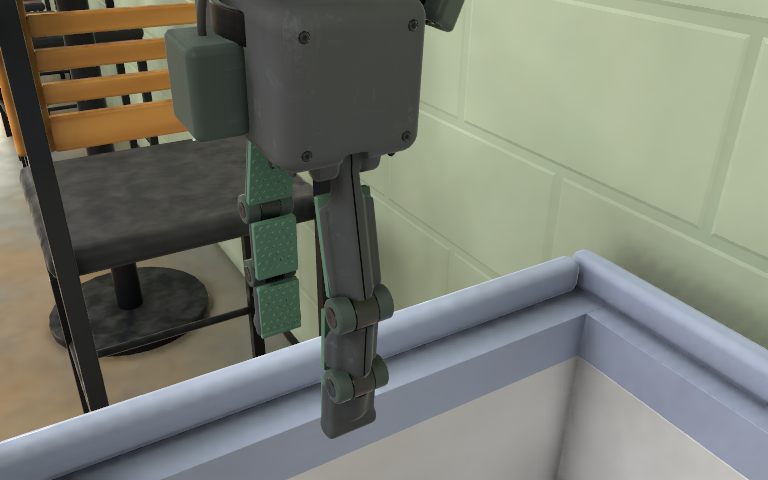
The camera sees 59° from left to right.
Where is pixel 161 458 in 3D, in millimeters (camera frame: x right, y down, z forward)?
(-174, 170, 530)

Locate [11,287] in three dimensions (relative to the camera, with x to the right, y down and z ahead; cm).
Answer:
(-115.1, 14.7, 209.9)

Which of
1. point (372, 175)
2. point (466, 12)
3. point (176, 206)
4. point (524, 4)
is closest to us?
point (524, 4)

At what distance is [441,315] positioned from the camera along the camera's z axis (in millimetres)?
653

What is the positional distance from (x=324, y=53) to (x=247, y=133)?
53mm

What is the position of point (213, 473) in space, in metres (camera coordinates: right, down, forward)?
(-0.135, 0.184, 0.536)

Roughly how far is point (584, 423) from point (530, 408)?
74 mm

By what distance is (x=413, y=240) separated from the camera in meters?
1.18

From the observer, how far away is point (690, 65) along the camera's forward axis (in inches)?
25.55

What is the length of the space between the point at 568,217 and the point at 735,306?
0.749ft

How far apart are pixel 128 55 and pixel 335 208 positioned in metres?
0.68

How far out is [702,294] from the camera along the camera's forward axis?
697 mm

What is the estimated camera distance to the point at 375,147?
0.841ft

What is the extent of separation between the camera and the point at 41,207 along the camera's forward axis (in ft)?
2.75

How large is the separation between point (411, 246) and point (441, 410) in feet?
1.84

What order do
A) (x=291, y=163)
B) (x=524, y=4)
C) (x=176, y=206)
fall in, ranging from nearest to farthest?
(x=291, y=163) → (x=524, y=4) → (x=176, y=206)

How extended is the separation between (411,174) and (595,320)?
0.50m

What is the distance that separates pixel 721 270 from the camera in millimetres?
672

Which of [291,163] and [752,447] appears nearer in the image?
[291,163]

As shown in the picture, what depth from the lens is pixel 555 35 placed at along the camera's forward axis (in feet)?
2.59

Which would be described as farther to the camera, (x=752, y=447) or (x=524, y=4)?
(x=524, y=4)

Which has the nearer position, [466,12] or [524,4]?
[524,4]

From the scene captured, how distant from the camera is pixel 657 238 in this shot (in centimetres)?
73.0
